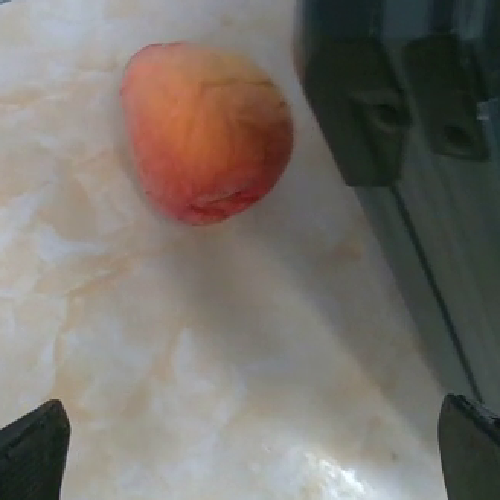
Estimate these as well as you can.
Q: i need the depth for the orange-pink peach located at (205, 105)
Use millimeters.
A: 219
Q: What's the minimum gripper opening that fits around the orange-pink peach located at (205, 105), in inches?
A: 2.3
